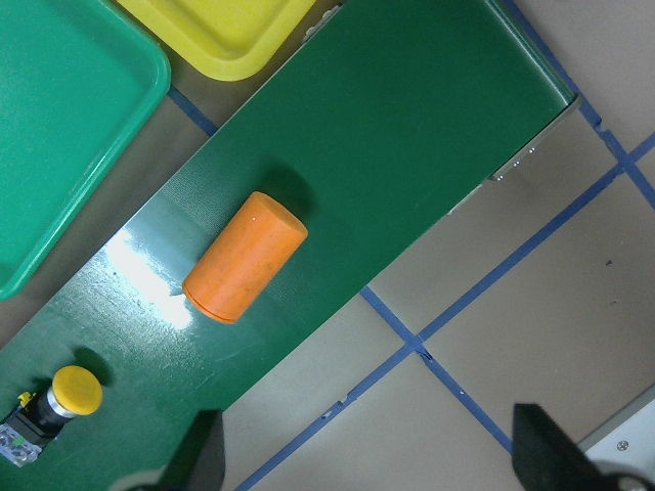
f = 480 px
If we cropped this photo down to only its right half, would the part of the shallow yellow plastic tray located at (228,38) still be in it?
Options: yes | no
no
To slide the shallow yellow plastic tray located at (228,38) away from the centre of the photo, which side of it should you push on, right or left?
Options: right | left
right
